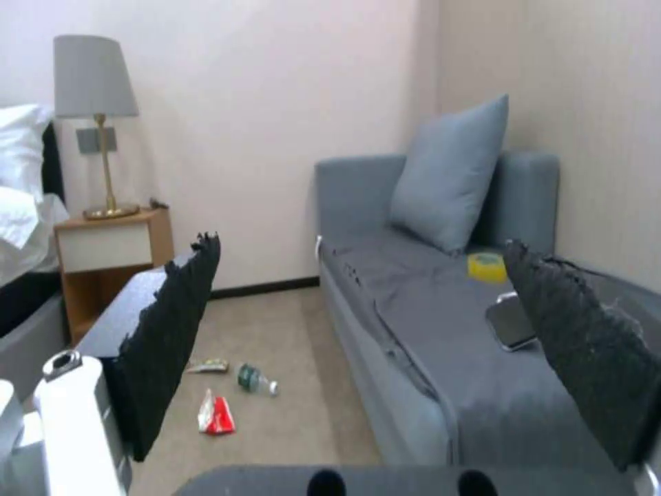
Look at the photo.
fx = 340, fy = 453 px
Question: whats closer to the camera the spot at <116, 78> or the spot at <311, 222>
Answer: the spot at <116, 78>

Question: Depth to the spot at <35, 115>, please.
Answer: 1.60 metres

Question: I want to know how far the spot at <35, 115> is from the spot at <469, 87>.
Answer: 2.15 metres

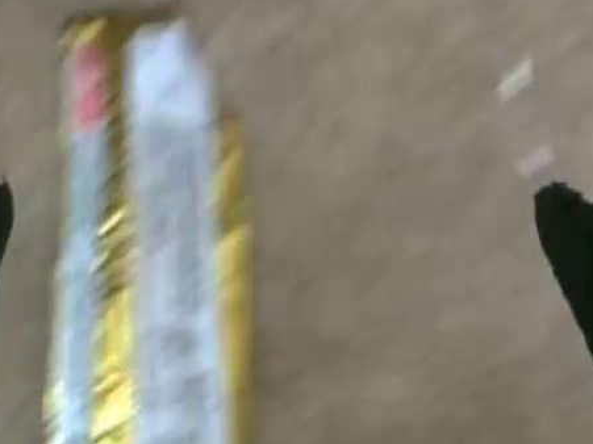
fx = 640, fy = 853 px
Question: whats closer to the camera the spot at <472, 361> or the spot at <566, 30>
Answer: the spot at <472, 361>

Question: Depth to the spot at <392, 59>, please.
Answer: 0.29 metres

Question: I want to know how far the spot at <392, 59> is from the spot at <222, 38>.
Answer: 0.08 metres

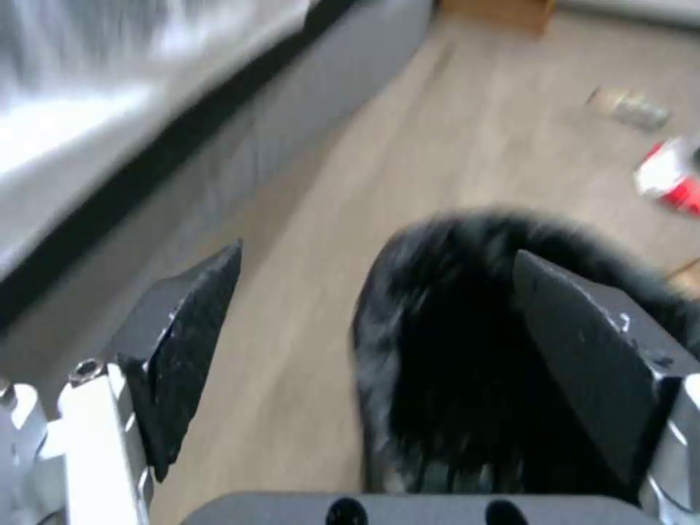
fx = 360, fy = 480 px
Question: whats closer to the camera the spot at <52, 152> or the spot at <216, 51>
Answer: the spot at <52, 152>

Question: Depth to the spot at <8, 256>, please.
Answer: 0.28 metres

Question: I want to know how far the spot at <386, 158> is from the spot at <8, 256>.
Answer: 0.68 metres

